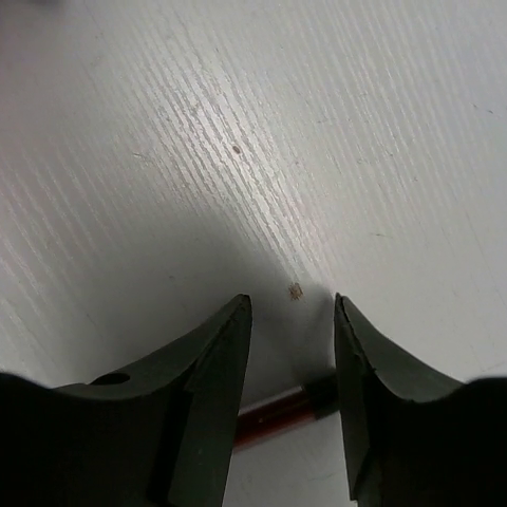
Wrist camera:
- What's the camera's distance to the lipstick tube at (285, 407)? No need to be exact.
- The camera is 6 inches from the lipstick tube at (285, 407).
